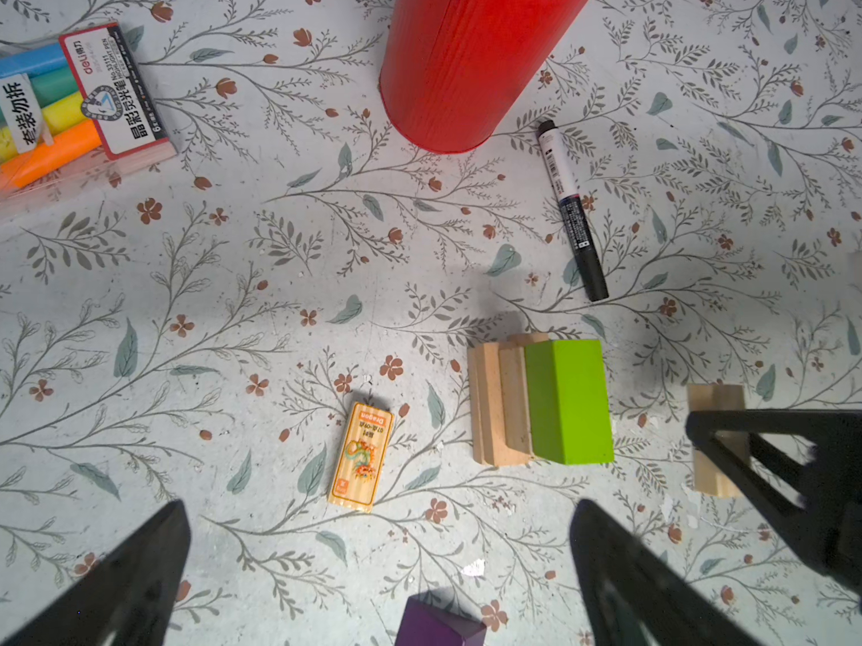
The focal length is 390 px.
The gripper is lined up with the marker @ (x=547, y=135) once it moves 0.14 meters to the right and 0.06 meters up.
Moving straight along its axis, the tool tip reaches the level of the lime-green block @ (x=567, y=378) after 0.10 meters.
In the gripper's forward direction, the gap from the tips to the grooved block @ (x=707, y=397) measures 0.12 meters.
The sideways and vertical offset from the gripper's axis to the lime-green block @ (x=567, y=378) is 0.10 meters to the right and 0.04 meters down.
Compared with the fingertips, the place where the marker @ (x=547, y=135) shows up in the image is higher.
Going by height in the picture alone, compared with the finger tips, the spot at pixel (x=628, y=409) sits higher.
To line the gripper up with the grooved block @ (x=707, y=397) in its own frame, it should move 0.20 meters to the right and 0.06 meters down.
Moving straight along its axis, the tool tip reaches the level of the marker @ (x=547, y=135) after 0.28 meters.
